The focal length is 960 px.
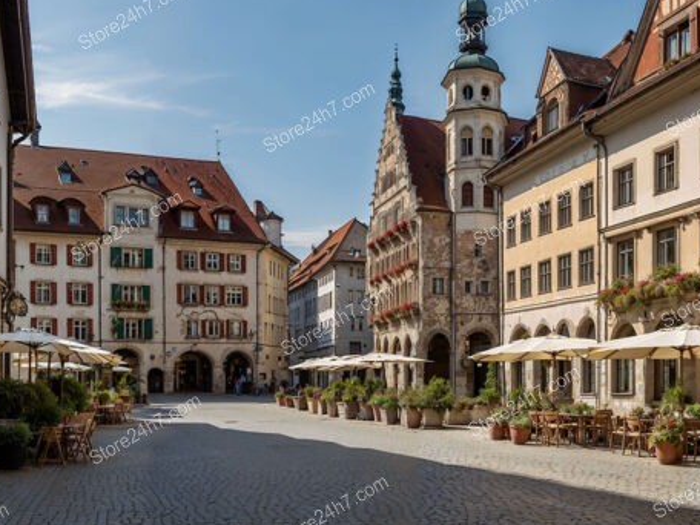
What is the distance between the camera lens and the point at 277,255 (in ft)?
251

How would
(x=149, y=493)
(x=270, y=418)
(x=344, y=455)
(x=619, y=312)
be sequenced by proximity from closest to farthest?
1. (x=149, y=493)
2. (x=344, y=455)
3. (x=619, y=312)
4. (x=270, y=418)

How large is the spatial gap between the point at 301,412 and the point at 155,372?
93.1ft

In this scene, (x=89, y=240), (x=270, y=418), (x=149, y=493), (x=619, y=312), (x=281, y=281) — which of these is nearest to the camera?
(x=149, y=493)

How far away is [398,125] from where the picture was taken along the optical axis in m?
55.7

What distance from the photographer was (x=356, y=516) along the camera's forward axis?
39.5ft

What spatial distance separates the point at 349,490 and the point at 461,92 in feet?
122

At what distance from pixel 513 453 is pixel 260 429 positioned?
37.5ft

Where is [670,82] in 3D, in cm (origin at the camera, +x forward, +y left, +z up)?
(2328, -794, 449)

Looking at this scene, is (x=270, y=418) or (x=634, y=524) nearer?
(x=634, y=524)

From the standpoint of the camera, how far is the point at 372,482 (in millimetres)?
15433

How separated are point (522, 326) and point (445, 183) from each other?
18.2 meters

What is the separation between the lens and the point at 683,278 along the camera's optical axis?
22.7 meters

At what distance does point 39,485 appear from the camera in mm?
15350

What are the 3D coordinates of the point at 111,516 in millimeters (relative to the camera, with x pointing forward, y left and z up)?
(12269, 2996, -3201)

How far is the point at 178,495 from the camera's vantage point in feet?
46.8

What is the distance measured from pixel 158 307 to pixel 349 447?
1840 inches

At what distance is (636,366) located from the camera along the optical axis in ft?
84.9

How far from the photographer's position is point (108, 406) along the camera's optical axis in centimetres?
3257

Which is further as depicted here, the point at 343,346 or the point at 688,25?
the point at 343,346

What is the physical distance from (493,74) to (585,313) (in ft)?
74.4

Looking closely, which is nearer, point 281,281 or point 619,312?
point 619,312

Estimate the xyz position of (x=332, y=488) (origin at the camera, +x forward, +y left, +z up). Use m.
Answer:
(14.79, 0.27, -3.50)
